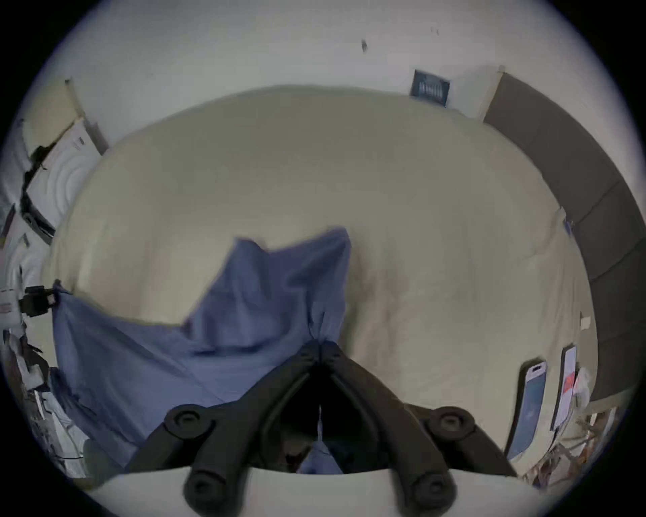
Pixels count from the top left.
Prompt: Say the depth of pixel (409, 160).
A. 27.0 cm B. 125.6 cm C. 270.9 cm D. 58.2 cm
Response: A.

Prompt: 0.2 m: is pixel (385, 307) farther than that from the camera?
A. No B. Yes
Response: A.

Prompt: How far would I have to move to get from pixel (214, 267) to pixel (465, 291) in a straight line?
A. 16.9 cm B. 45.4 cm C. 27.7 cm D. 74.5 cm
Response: C.

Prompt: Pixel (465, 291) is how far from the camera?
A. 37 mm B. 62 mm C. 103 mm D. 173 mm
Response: D.

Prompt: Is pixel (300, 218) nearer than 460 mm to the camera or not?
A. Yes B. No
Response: A.

